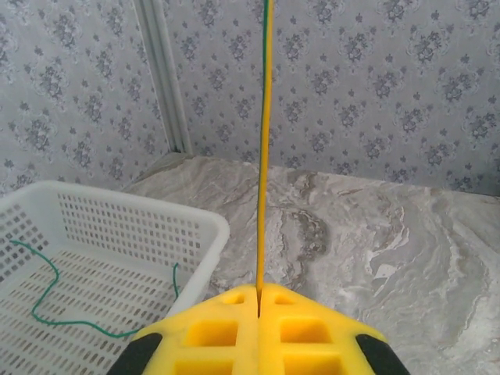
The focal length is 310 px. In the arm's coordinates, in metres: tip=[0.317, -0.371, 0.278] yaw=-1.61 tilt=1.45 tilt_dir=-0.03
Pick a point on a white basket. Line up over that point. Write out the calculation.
White basket: pixel (211, 226)
Where the gripper would land: below the picture
Gap right in the picture ≈ -0.069 m
Gap up in the picture ≈ 0.225 m
Picture right, in the arm's axes = (cos(yaw), sin(yaw)) = (cos(-1.61), sin(-1.61)) = (-0.039, -0.999)
Picture up, in the arm's axes = (-sin(yaw), cos(yaw)) = (0.999, -0.039)
Move = gap right · picture right + gap up · picture up = -0.069 · (-0.039, -0.999) + 0.225 · (0.999, -0.039) = (0.227, 0.060) m
New position = tip + move = (0.317, -0.371) + (0.227, 0.060) = (0.544, -0.311) m
Distance to move = √(0.227² + 0.060²) = 0.235 m
Lined up to begin with (within 0.02 m)? 0.235 ≥ 0.02, so no
